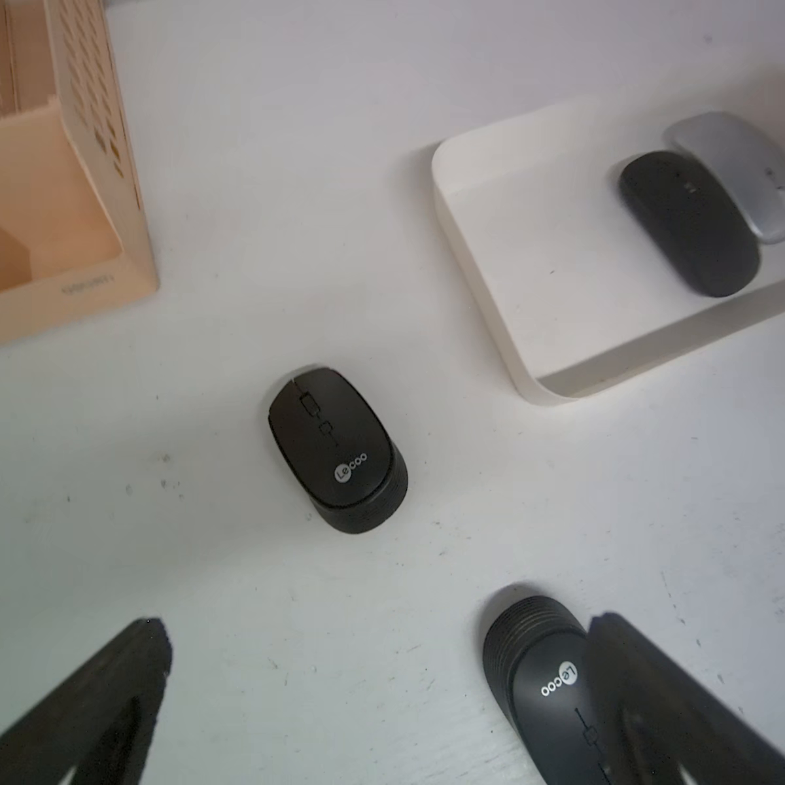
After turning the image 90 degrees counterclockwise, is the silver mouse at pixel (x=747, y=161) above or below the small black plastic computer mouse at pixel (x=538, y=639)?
Above.
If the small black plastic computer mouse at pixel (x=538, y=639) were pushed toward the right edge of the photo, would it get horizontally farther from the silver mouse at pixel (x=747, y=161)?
No.
